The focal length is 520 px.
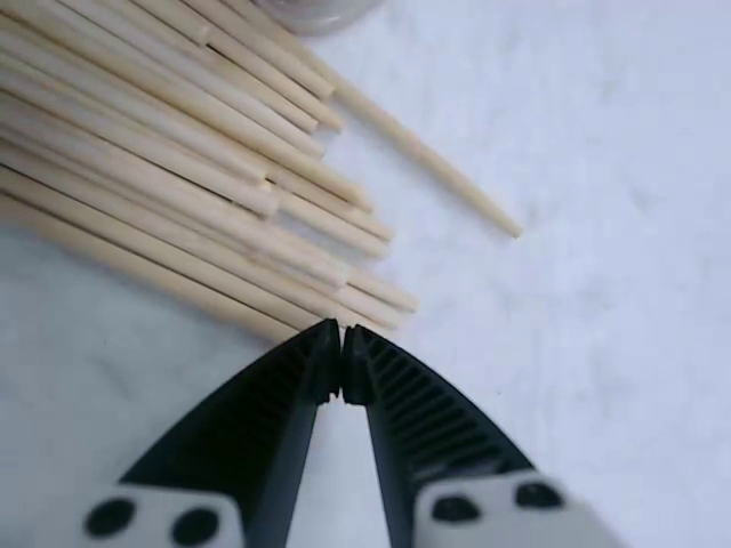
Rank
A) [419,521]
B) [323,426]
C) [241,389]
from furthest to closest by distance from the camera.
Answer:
[323,426] → [241,389] → [419,521]

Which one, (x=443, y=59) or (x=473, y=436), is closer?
(x=473, y=436)

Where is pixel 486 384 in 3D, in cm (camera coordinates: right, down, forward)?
(3.5, 3.4, 14.5)

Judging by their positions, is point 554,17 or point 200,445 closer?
point 200,445

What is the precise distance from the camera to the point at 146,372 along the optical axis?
0.134 m

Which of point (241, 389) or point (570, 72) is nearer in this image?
point (241, 389)

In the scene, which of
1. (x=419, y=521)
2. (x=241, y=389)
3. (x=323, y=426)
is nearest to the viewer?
(x=419, y=521)

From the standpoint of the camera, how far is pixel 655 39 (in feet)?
0.527

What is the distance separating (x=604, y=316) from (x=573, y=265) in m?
0.017

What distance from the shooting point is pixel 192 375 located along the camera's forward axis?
13.5 cm

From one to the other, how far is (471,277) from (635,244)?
0.051 metres

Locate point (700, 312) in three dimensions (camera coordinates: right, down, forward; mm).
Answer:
(101, 14, 154)

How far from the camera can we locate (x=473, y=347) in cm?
14.5

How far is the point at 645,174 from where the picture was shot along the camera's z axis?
0.156 meters

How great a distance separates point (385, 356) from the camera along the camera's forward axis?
0.386ft

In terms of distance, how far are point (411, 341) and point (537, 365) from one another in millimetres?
37

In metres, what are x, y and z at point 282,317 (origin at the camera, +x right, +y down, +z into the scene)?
(-0.020, 0.014, 0.136)

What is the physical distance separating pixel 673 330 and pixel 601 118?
66 millimetres

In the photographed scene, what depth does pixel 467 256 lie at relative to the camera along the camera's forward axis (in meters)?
0.147

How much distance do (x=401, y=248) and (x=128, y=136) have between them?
0.078 m

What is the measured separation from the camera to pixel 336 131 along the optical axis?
0.146m

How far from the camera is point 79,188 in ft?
0.435

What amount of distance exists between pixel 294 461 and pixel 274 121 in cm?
8.7
